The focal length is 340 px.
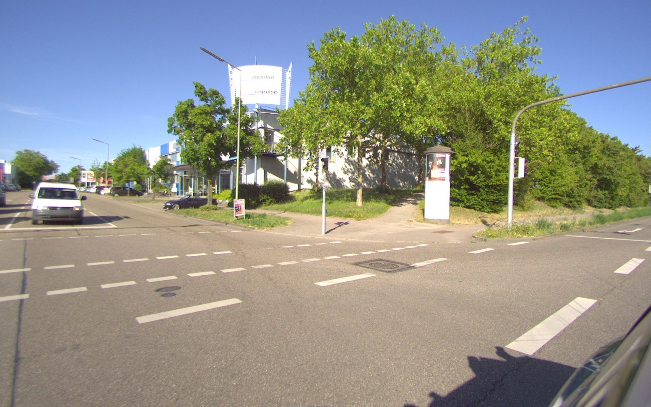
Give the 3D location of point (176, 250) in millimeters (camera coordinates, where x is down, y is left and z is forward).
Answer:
(1332, 3965, 9198)

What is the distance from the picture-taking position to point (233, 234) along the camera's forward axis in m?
13.3

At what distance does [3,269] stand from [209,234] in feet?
21.9

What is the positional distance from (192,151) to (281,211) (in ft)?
25.5

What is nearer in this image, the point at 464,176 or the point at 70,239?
the point at 70,239

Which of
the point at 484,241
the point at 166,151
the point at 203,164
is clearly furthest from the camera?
the point at 166,151

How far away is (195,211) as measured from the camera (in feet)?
82.4

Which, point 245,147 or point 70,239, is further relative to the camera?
point 245,147

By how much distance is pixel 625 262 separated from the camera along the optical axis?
8.27 metres

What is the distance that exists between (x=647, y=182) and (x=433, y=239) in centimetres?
7098

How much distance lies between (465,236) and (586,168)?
3308 cm

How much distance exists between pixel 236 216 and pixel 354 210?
7.92 metres

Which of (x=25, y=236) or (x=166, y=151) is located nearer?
(x=25, y=236)

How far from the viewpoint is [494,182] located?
2267 centimetres

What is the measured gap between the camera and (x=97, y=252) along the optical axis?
28.2ft

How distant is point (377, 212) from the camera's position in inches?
871

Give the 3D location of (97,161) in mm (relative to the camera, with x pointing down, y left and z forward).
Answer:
(-8495, 51836, 77908)

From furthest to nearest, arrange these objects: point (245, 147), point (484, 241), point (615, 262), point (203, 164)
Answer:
1. point (245, 147)
2. point (203, 164)
3. point (484, 241)
4. point (615, 262)

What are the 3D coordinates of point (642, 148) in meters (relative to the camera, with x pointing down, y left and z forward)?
(-9.25, -60.95, 63.77)

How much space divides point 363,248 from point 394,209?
15.2 metres

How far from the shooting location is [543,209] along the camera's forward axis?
29.4 m

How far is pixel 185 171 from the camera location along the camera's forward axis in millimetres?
50890

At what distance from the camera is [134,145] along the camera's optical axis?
79030 mm
